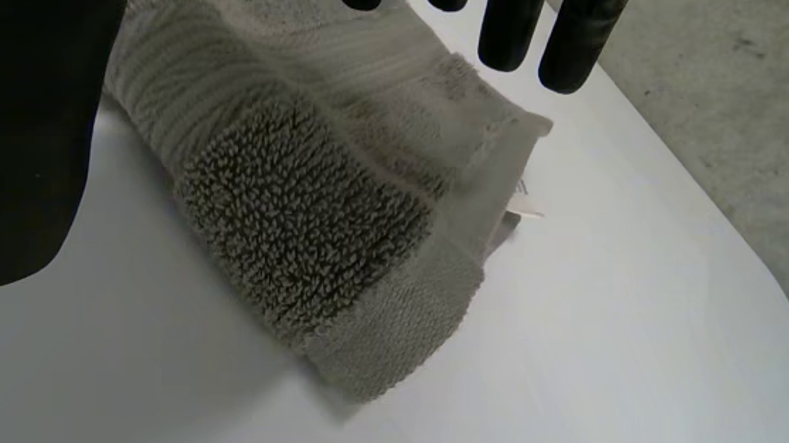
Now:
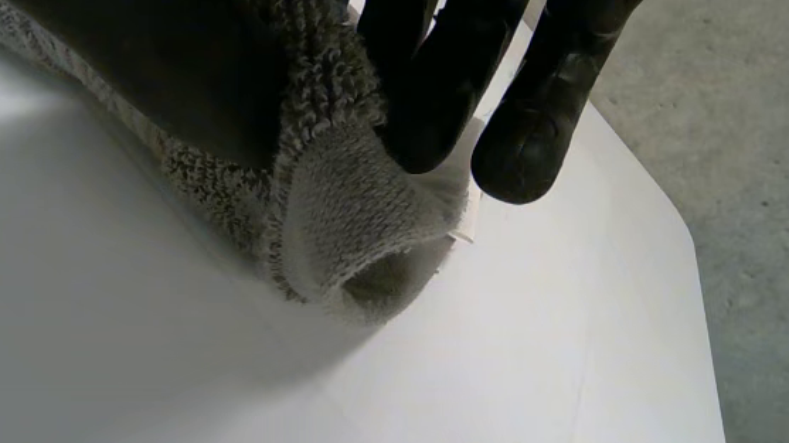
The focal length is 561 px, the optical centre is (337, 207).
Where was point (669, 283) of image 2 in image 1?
[772, 369]
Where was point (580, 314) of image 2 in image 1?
[685, 415]
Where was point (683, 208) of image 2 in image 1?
[783, 278]
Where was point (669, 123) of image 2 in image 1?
[769, 190]
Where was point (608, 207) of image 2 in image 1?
[706, 286]
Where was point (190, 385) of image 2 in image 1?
out of view
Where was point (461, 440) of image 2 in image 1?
out of view
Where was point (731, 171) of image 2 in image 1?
out of view
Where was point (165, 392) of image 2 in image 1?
out of view
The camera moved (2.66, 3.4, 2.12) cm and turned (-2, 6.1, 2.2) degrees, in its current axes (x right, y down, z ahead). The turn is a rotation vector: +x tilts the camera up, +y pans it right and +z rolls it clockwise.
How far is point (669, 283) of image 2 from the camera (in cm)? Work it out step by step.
In image 1: (772, 369)
Lens distortion: small
Without the rotation = (772, 369) rotated by (2, -6.1, -2.2) degrees = (685, 323)
Parallax in y = 323 − 283 = 40 px
Pixels from centre = 323 − 207 = 116 px
Depth = (focal length × move down − pixels from centre × move ahead) / parallax = (561 × 3.4 − 116 × 2.12) / 40 = (1907.4 − 245.92) / 40 = 1661.48 / 40 = 41.5 cm
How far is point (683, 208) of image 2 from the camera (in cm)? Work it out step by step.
In image 1: (783, 278)
Lens distortion: small
Without the rotation = (783, 278) rotated by (2, -6.1, -2.2) degrees = (693, 239)
Parallax in y = 239 − 208 = 31 px
Pixels from centre = 239 − 207 = 32 px
Depth = (focal length × move down − pixels from centre × move ahead) / parallax = (561 × 3.4 − 32 × 2.12) / 31 = (1907.4 − 67.84) / 31 = 1839.56 / 31 = 59.3 cm
